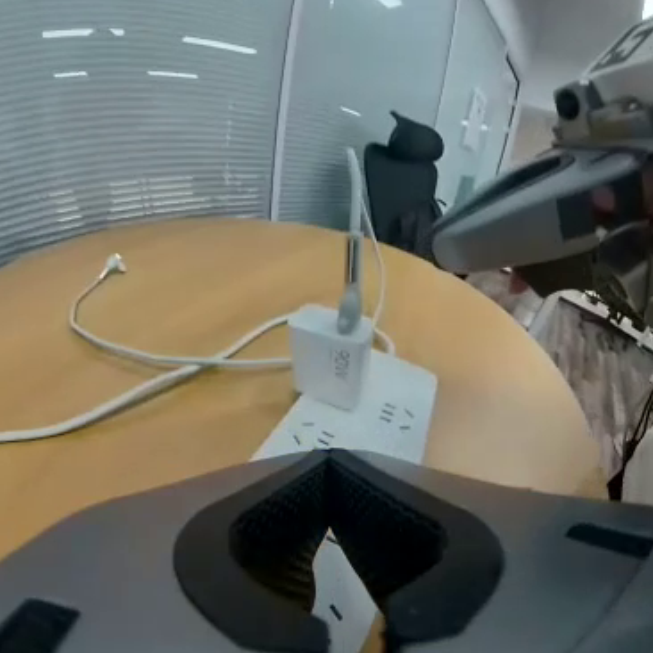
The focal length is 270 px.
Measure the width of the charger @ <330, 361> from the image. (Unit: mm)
Somewhere near 46 mm.
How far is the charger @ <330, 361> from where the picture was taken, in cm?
Looks like 15 cm.
